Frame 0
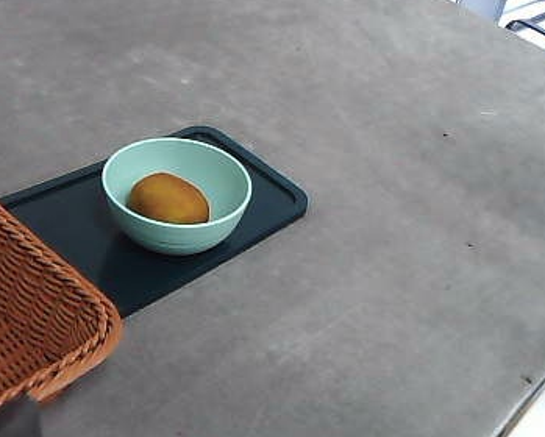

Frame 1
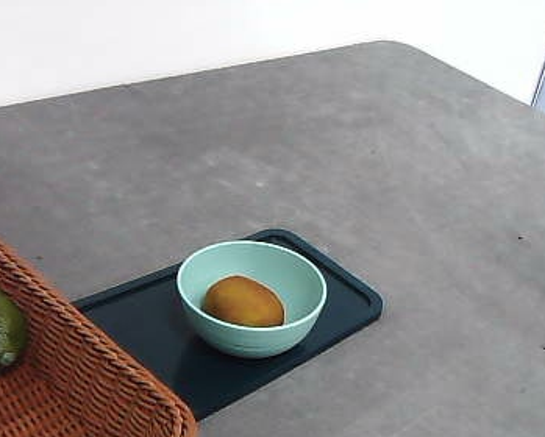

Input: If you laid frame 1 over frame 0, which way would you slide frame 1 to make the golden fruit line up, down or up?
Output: up
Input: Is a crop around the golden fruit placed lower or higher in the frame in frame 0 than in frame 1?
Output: higher
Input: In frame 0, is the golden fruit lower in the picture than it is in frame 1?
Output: no
